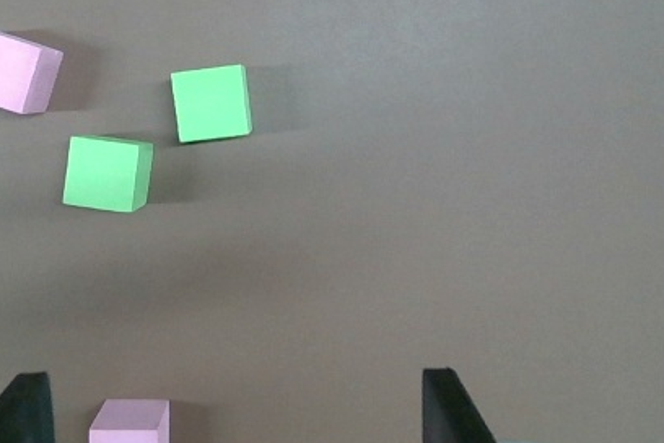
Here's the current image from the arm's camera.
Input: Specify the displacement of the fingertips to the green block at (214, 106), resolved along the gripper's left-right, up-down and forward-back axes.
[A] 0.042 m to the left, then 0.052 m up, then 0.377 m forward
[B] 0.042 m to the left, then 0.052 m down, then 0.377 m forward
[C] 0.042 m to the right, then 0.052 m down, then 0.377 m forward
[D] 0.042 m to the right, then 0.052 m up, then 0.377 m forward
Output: [A]
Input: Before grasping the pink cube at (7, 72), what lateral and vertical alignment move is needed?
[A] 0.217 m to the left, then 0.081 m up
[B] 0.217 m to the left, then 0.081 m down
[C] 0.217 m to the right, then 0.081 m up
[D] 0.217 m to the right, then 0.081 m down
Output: [A]
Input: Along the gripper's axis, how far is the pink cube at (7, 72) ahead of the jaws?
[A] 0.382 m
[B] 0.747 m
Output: [A]
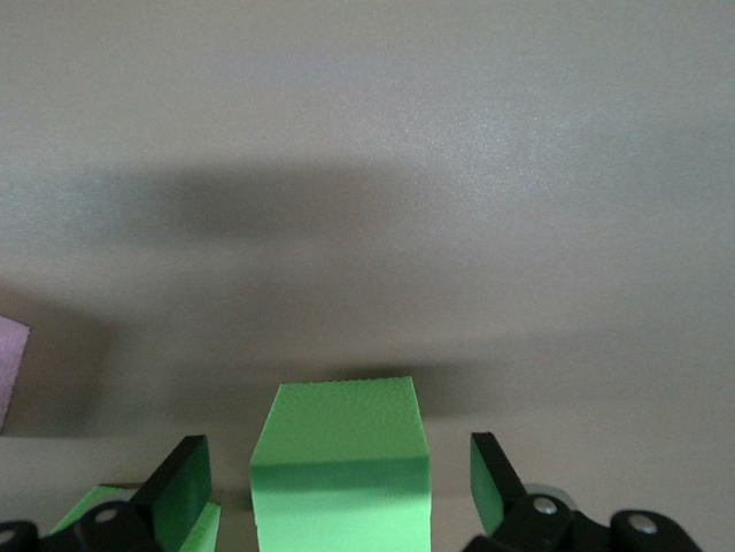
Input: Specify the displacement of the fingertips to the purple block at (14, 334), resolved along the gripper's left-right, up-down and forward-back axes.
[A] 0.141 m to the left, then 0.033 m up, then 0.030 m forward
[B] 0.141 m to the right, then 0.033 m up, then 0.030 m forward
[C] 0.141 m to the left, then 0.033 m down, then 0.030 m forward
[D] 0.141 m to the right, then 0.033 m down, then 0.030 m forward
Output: [A]
